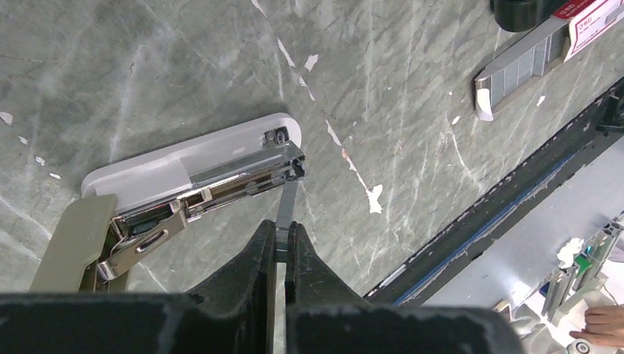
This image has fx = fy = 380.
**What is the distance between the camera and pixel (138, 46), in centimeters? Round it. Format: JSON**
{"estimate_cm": 14}

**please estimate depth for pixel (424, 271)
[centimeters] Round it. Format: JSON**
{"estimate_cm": 42}

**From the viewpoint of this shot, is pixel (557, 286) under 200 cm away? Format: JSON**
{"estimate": true}

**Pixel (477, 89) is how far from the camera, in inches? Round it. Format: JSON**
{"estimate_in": 10}

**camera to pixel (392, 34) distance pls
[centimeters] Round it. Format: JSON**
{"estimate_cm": 20}

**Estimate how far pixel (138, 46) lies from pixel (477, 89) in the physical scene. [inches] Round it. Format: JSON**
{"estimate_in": 8}

